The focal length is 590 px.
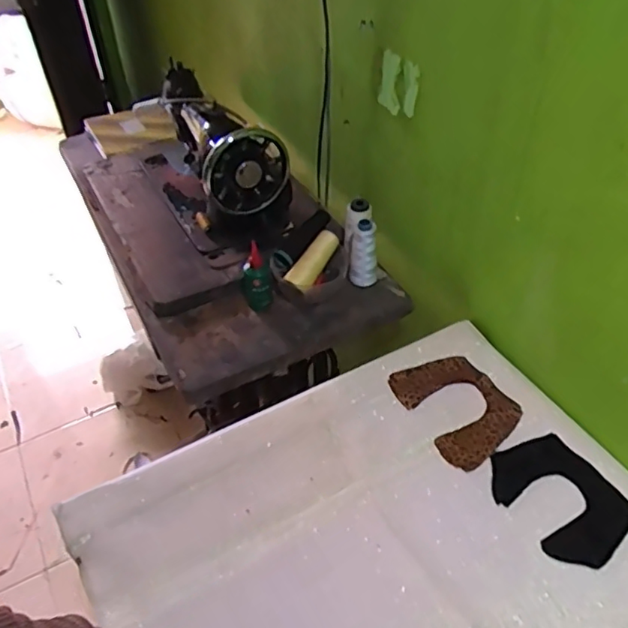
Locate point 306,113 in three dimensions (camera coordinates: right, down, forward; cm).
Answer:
(-1.8, -47.0, 139.8)

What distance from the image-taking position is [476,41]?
2.346ft

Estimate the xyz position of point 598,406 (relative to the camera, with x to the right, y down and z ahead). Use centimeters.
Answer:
(34.8, 11.3, 72.7)

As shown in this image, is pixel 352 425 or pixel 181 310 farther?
pixel 181 310

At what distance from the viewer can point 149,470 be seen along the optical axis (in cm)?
72.2

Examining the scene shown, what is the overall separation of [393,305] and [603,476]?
15.00 inches

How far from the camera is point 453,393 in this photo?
0.795 meters

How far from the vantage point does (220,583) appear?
25.09 inches

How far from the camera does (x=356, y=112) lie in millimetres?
981

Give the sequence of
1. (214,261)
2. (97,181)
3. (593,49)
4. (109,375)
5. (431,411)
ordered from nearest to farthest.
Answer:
1. (593,49)
2. (431,411)
3. (214,261)
4. (97,181)
5. (109,375)

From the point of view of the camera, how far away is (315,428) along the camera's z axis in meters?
0.759

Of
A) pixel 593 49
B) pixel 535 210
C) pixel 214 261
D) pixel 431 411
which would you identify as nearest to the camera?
pixel 593 49

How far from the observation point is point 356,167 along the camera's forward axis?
3.371 ft

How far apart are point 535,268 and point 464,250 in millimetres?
145

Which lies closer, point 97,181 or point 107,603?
point 107,603

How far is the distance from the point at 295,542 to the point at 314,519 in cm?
3.3

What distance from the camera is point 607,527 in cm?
65.6

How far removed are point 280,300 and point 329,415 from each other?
0.245m

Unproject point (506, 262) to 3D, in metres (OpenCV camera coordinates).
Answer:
(0.256, -0.068, 0.790)

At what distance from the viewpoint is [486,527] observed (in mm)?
666

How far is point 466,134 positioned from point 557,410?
0.382 m

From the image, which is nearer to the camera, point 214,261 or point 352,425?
point 352,425

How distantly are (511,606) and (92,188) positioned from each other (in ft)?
3.436
